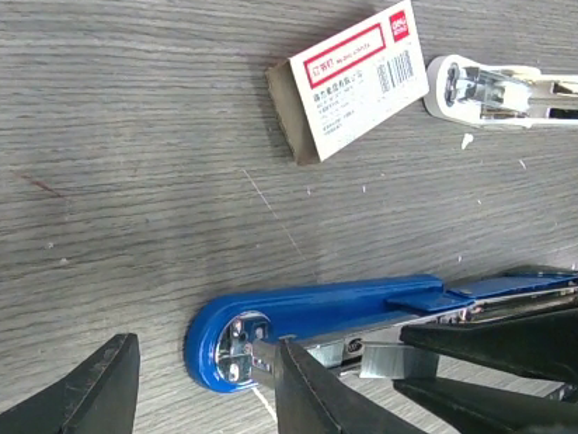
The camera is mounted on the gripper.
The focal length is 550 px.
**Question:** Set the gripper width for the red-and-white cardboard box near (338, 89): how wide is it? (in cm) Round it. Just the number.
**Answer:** 4

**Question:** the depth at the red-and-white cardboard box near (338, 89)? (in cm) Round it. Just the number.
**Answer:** 20

